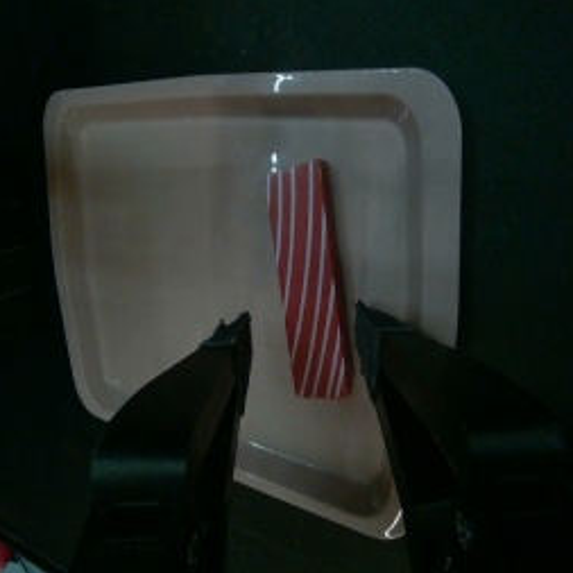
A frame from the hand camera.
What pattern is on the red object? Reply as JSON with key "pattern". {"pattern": "stripes"}
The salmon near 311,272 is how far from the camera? 13.8 cm
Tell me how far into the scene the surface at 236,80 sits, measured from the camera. 14.3 cm
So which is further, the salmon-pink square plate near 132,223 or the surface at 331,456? the salmon-pink square plate near 132,223
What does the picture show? A dark gripper reaches over a pale tray holding a long red piece with white lines, which looks like a toy slice of fish or meat.
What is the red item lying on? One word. Tray
